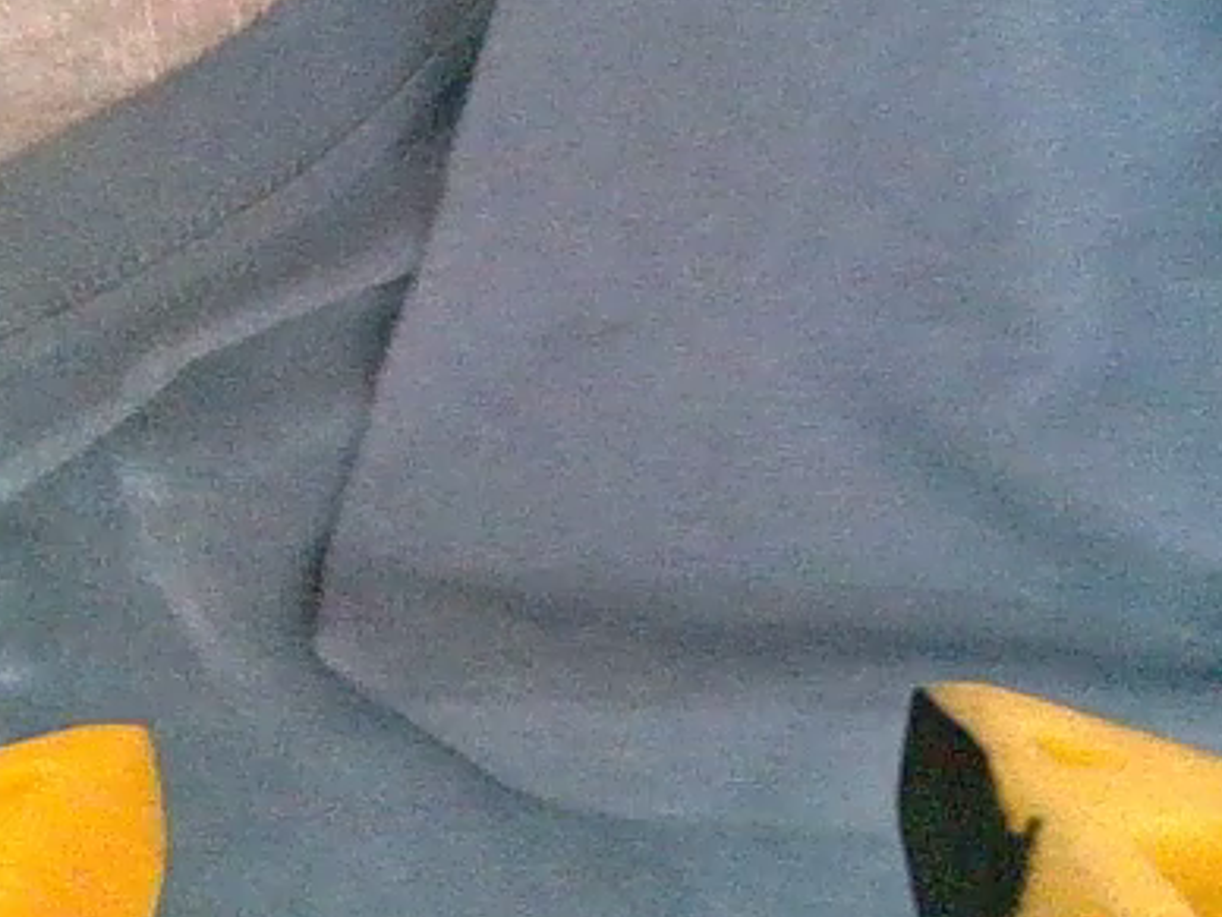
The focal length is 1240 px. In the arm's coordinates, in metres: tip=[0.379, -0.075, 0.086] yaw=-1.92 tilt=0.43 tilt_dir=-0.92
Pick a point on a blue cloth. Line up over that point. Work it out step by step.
Blue cloth: pixel (880, 203)
Spot straight below the gripper: (395, 499)
Offset right in the picture: about 0.071 m
Offset up in the picture: about 0.039 m
Picture right, in the arm's axes = (cos(yaw), sin(yaw)) = (cos(-1.92), sin(-1.92)) = (-0.342, -0.940)
Picture up, in the arm's axes = (-sin(yaw), cos(yaw)) = (0.940, -0.342)
Move = offset right * picture right + offset up * picture up = 0.071 * (-0.342, -0.940) + 0.039 * (0.940, -0.342) = (0.012, -0.080) m
Target = tip + move = (0.379, -0.075) + (0.012, -0.080) = (0.391, -0.155) m
Distance to move = sqrt(0.012^2 + (-0.080)^2) = 0.081 m
Lined up to begin with (within 0.02 m)? 0.081 >= 0.02, so no
